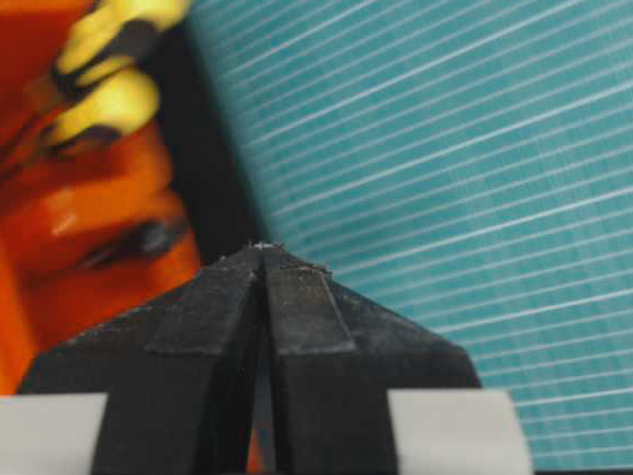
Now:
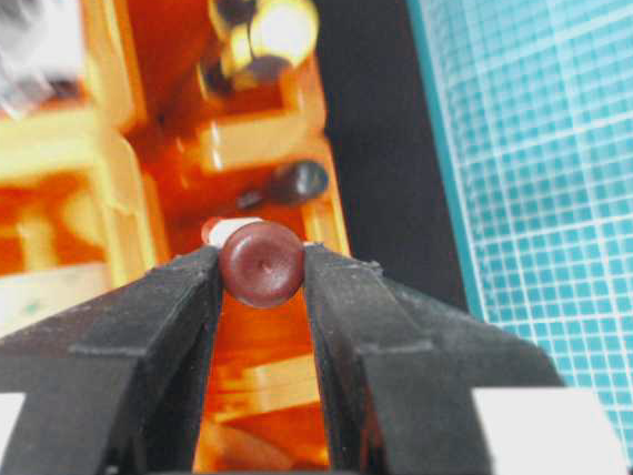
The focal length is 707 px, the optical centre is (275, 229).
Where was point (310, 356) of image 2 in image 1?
hidden
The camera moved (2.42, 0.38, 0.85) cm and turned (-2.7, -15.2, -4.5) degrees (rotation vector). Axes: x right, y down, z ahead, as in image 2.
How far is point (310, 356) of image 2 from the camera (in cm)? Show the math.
In image 1: hidden, so can't triangulate
Depth by eye ≈ 31.1 cm
